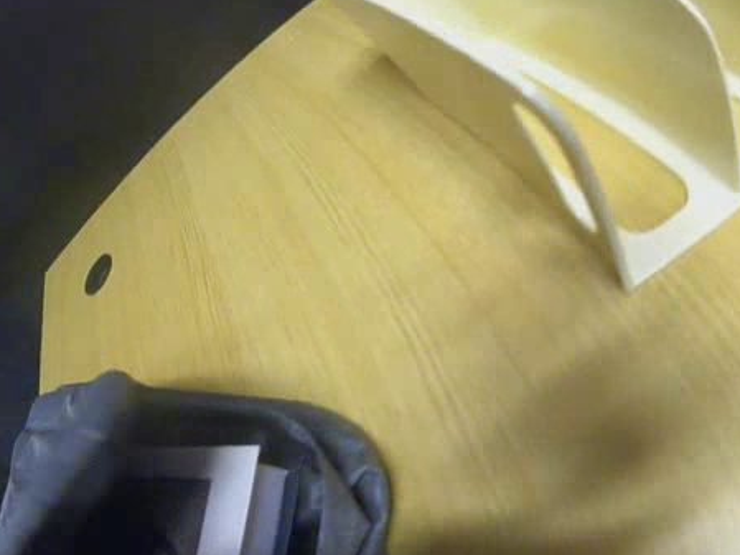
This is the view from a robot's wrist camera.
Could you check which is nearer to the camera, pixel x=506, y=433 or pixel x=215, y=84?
pixel x=506, y=433

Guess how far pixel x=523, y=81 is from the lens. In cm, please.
14.8 cm

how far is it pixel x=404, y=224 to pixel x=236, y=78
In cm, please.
35.8 cm

